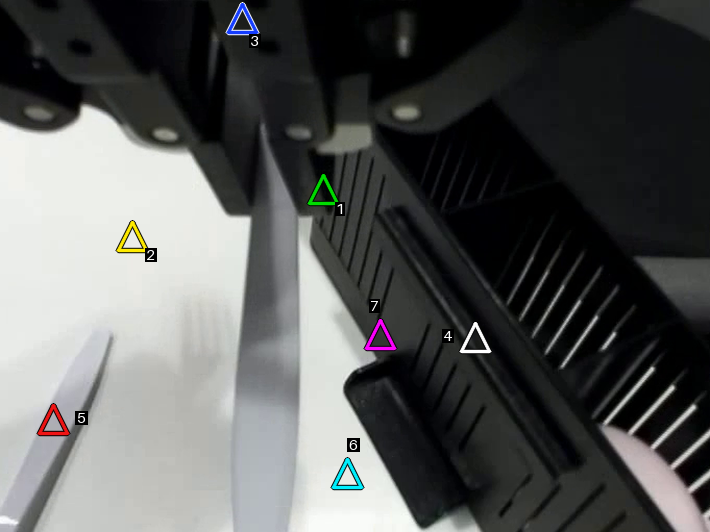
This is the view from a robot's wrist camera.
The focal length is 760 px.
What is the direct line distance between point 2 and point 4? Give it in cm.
roughly 21.3 cm
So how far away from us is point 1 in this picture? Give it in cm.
roughly 15.8 cm
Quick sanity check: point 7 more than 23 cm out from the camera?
yes
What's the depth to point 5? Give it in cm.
roughly 33.1 cm
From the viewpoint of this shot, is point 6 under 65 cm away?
yes
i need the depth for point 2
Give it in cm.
roughly 40.6 cm
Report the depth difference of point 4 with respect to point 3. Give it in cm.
roughly 17.4 cm
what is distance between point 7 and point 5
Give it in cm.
roughly 14.3 cm
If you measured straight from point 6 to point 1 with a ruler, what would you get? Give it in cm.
roughly 20.5 cm
